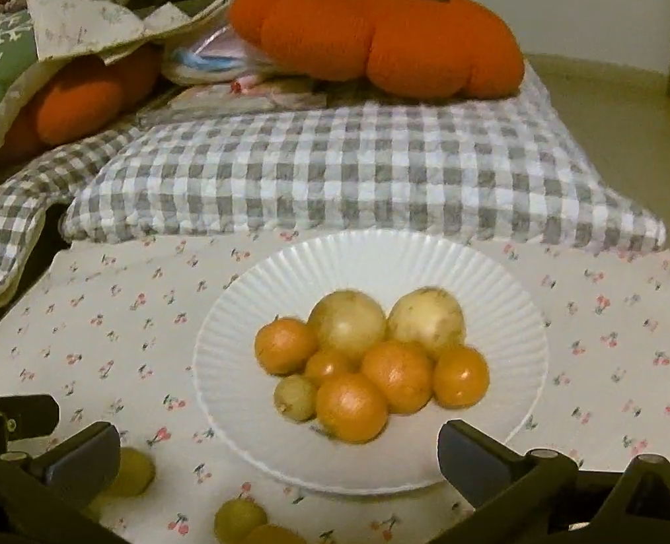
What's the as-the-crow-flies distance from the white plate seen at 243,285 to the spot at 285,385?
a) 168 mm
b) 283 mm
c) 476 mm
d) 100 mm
d

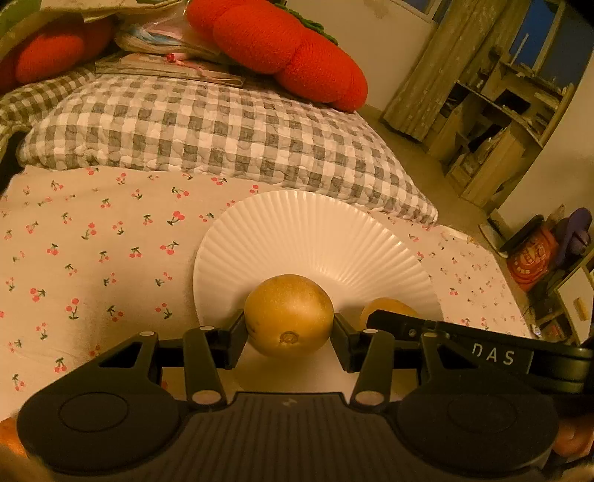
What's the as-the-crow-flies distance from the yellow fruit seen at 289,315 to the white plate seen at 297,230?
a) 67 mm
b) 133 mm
b

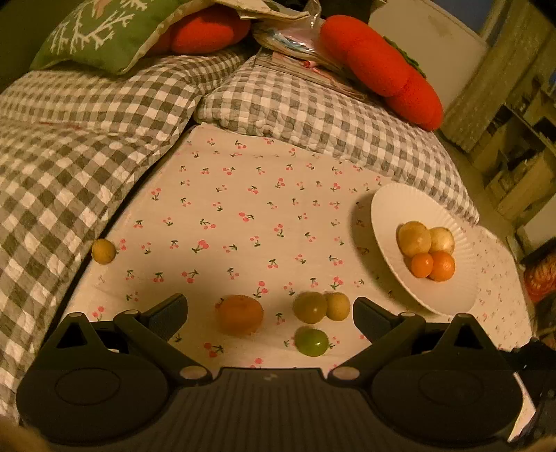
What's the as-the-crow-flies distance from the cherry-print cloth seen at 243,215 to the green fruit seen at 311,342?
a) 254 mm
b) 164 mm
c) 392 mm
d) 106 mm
b

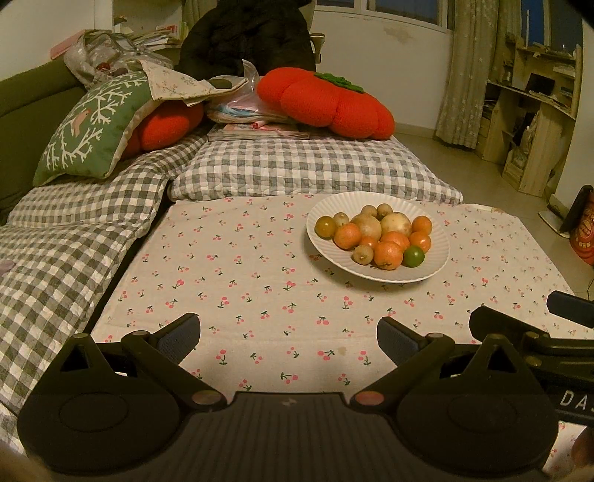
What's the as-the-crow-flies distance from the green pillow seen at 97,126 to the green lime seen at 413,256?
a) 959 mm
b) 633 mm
b

